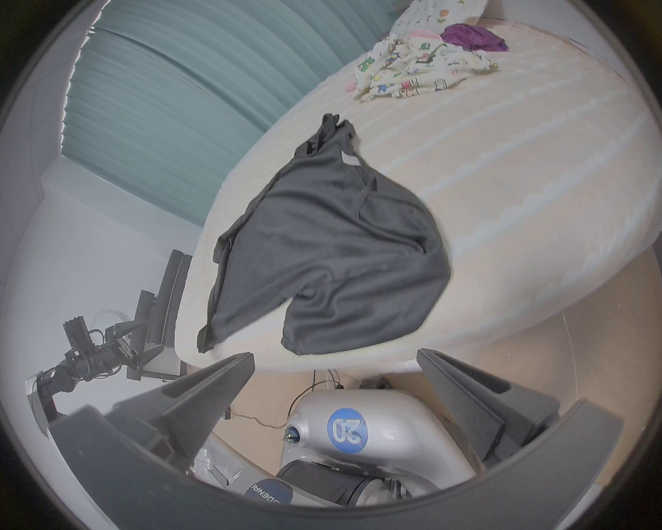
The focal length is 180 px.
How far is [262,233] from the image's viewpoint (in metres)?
0.383

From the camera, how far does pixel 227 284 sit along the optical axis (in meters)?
0.418

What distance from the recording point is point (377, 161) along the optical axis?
0.245 metres

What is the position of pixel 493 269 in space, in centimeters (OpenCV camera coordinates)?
(13.5, 0.3, 11.6)

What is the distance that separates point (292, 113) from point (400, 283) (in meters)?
1.162

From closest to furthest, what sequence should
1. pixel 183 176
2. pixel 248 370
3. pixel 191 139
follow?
1. pixel 248 370
2. pixel 191 139
3. pixel 183 176

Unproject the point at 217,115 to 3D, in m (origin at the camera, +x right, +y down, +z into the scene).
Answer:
(-0.996, -1.316, 1.109)

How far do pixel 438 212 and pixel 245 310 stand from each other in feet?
1.082

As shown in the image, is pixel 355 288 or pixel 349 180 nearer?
pixel 355 288

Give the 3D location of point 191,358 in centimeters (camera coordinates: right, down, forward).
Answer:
(-51.5, 34.3, 51.1)

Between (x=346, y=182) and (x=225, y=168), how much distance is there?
78.95 inches

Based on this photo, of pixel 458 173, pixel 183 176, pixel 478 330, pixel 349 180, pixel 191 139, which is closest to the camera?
pixel 478 330

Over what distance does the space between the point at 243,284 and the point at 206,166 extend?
199.2 centimetres

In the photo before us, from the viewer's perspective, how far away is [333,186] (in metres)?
0.276

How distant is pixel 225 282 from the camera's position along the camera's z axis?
0.434 metres

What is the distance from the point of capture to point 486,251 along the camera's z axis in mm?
123

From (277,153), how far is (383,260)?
2.129 ft

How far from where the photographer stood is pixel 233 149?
1.445 metres

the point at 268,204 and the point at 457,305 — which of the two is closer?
the point at 457,305

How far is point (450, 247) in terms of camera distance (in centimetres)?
14.5

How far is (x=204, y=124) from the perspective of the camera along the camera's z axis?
115.1 centimetres

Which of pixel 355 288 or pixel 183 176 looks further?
pixel 183 176

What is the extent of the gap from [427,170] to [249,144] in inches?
72.77
